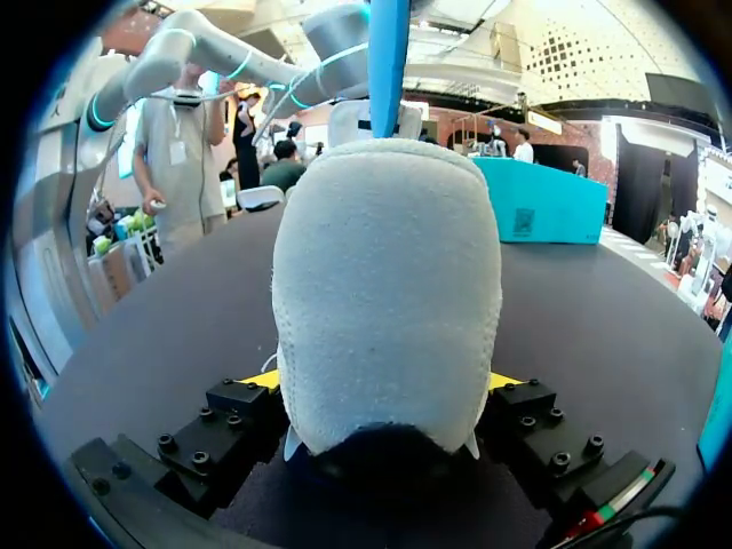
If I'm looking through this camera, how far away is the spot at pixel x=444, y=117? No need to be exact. about 214 inches
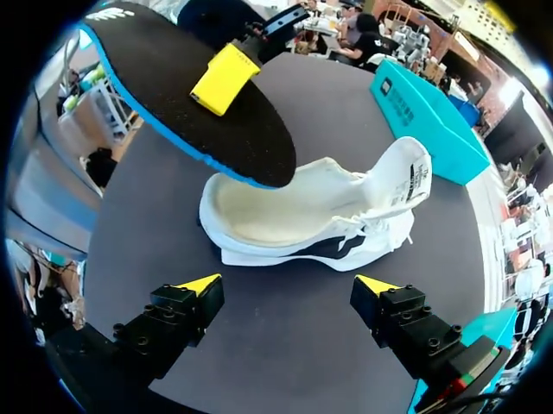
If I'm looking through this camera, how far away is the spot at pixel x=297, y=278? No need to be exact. about 9 inches
